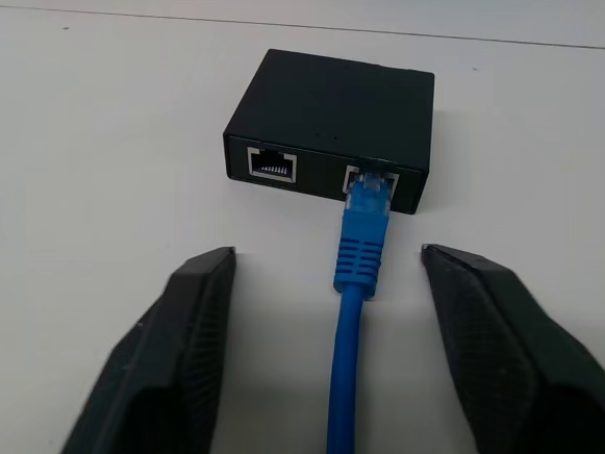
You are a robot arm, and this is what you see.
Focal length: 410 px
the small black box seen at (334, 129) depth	116 millimeters
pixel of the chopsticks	chopsticks not visible
